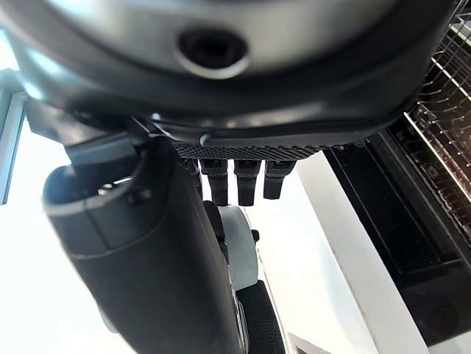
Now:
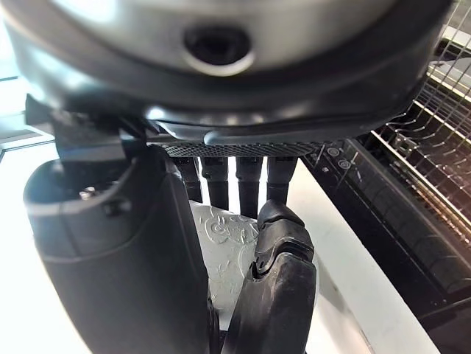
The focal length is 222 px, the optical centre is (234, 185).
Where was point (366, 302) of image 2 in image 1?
[357, 259]
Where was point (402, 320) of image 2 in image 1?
[381, 273]
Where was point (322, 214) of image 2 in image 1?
[333, 195]
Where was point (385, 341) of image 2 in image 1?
[367, 285]
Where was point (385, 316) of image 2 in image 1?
[369, 269]
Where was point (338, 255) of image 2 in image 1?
[342, 227]
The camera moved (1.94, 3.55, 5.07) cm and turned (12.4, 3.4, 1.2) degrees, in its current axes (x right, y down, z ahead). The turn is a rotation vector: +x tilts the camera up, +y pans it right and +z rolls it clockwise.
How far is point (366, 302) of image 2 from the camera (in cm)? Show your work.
Same point in image 1: (357, 259)
Lens distortion: small
Corrected for the turn = (357, 259) rotated by (-12.4, -3.4, -1.2) degrees = (354, 311)
Disparity in x = 354 - 366 = -12 px
Pixels from centre = 354 - 234 = 120 px
Depth = (focal length · move right - pixels from centre · move ahead) / disparity = (222 · 1.94 - 120 · 5.07) / (-12) = (430.68 - 608.4) / (-12) = -177.72 / (-12) = 14.8 cm
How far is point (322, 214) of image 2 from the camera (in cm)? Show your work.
Same point in image 1: (333, 195)
Lens distortion: small
Corrected for the turn = (333, 195) rotated by (-12.4, -3.4, -1.2) degrees = (321, 242)
Disparity in y = 242 - 214 = 28 px
Pixels from centre = 242 - 185 = 57 px
Depth = (focal length · move down - pixels from centre · move ahead) / disparity = (222 · 3.55 - 57 · 5.07) / 28 = (788.1 - 288.99) / 28 = 499.11 / 28 = 17.8 cm
